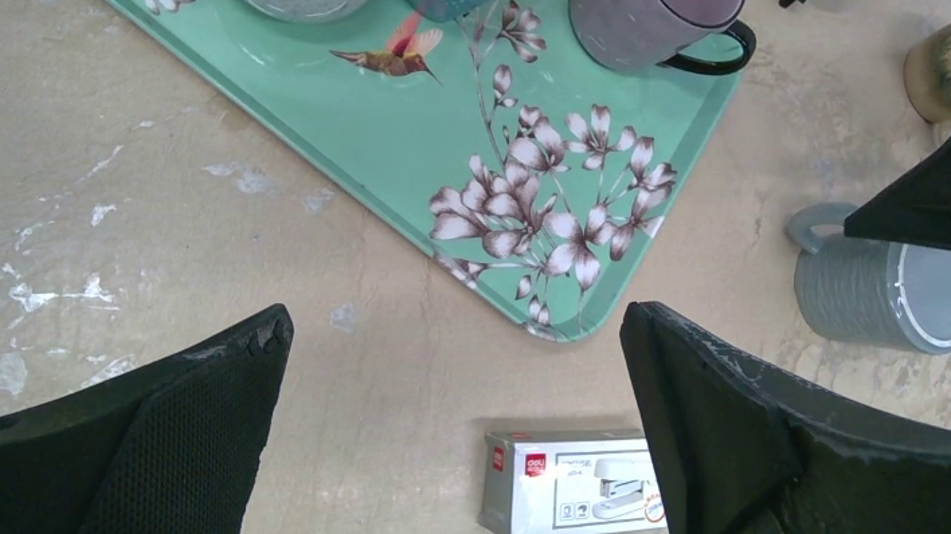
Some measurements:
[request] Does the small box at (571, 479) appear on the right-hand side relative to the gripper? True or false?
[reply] True
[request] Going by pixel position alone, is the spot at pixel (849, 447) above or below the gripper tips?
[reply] Below
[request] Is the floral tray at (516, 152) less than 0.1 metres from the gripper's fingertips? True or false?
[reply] False
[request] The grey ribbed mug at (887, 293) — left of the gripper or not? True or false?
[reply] False
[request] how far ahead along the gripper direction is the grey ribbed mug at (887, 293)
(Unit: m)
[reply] 0.151 metres
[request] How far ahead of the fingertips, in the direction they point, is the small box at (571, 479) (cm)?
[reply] 3.1 centimetres
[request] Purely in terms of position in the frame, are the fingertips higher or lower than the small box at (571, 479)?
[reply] Higher
